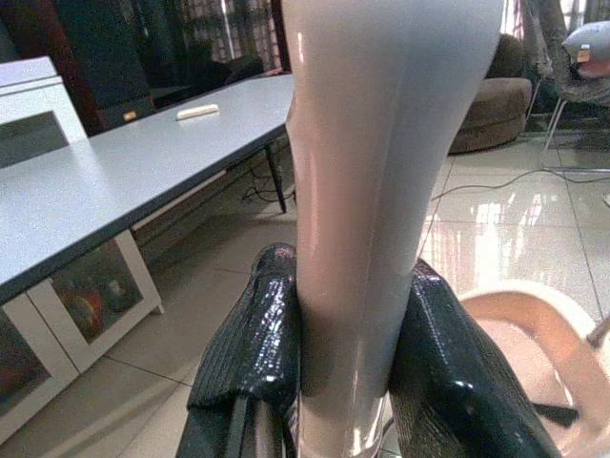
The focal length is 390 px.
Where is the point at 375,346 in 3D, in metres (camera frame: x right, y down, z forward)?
(0.012, 0.021, 0.069)

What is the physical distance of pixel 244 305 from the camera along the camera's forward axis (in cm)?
7.3

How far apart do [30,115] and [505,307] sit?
1099 mm

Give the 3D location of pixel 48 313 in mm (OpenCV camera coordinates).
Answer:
(-661, 215, 978)

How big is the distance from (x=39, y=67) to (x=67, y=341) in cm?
69.8

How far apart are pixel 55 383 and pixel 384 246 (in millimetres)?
1245

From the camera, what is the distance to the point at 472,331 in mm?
65

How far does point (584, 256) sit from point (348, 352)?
1341 mm

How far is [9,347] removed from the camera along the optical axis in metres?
0.926

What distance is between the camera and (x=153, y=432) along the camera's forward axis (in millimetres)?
910

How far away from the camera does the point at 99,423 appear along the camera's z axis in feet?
3.143

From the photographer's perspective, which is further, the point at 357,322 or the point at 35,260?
the point at 35,260

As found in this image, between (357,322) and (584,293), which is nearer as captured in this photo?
(357,322)

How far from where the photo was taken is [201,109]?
3.417 feet

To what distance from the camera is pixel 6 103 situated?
2.943 ft

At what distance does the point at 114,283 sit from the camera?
117.5 cm

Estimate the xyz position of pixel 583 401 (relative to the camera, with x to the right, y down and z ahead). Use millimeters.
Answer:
(307, 192, 430)

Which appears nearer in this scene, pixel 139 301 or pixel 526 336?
pixel 526 336

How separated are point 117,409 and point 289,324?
1129mm

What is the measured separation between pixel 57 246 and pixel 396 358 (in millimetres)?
478

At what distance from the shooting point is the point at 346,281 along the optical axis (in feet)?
0.198

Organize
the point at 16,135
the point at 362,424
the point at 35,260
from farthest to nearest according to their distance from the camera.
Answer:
the point at 16,135, the point at 35,260, the point at 362,424

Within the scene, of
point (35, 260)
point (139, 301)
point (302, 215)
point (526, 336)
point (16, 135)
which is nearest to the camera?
point (302, 215)
